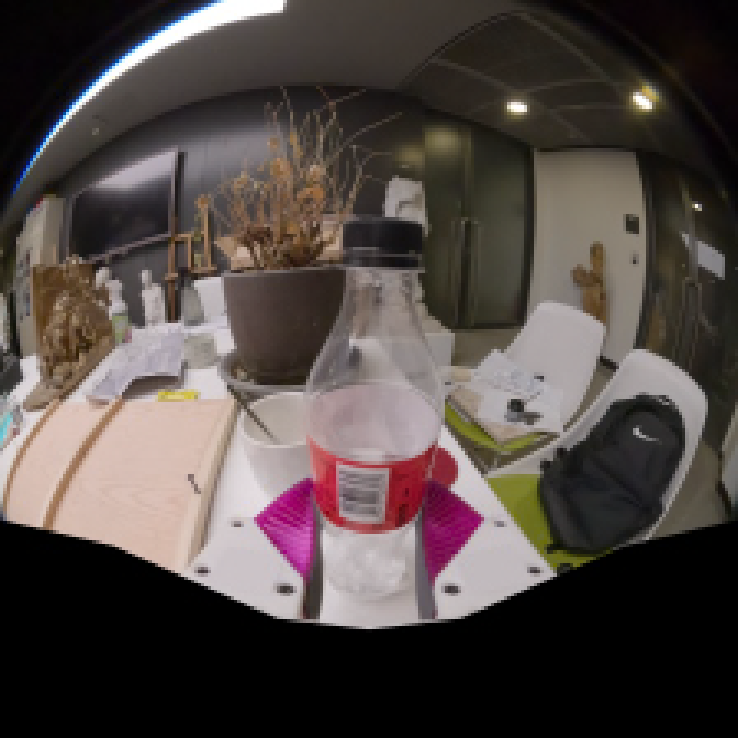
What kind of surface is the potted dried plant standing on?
It is standing on a cluttered white tabletop.
How far away does the white cup located at <278, 423> sit from the point where this was shot? [inches]
11.6 inches
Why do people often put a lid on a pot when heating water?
A lid traps heat, so the water boils sooner.
Answer this for the image: the white chair located at <545, 357> closer to the camera than the spot at <284, 301>? True or false?
false
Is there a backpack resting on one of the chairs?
Yes, a black one.
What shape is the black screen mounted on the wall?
Rectangular
